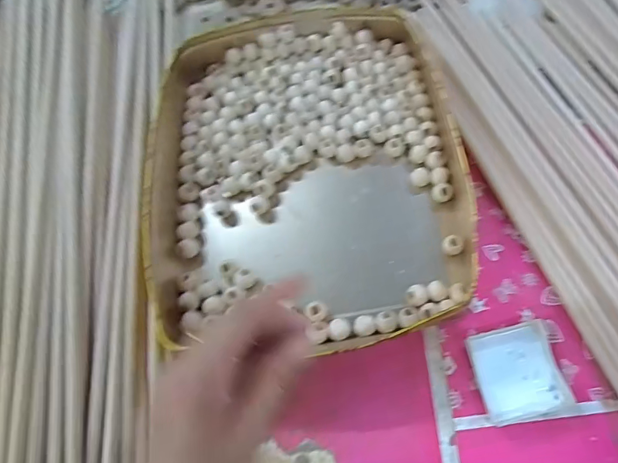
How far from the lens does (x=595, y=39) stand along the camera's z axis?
46.5cm

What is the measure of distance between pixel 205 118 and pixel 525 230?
37.0 centimetres

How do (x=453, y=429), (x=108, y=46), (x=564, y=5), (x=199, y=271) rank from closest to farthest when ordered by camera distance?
(x=453, y=429) < (x=199, y=271) < (x=564, y=5) < (x=108, y=46)

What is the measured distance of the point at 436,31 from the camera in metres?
0.503

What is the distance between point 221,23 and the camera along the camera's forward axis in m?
0.577

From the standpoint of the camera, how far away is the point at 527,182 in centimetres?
41.4

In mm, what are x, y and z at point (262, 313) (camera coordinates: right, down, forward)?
(-25, 48, 262)

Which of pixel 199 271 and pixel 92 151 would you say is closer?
pixel 199 271

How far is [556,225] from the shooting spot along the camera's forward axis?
1.288 feet

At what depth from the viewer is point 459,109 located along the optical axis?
46.0 centimetres

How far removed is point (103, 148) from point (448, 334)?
0.412 meters

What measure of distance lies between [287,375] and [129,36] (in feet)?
1.647

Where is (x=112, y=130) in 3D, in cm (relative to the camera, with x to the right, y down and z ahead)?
(-21.1, -11.3, 51.7)

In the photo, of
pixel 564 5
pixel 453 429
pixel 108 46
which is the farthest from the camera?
pixel 108 46

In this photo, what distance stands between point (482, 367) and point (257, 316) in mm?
224

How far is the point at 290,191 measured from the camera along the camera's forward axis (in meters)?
0.466

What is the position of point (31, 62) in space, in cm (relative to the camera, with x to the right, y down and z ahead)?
(-31.7, -20.0, 56.0)

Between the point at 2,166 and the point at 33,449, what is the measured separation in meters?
0.286

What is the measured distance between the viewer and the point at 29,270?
451 millimetres

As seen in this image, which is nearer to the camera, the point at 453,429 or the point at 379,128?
the point at 453,429

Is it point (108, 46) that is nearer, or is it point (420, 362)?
point (420, 362)

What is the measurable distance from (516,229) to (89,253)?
422mm

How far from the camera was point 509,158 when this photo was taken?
16.88 inches
